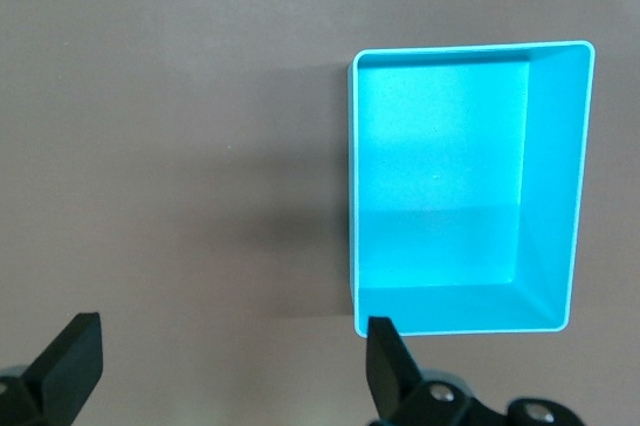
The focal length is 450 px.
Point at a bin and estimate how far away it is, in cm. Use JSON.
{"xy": [355, 185], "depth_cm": 48.5}
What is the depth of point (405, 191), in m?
0.581
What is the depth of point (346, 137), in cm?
57.0
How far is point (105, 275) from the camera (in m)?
0.614
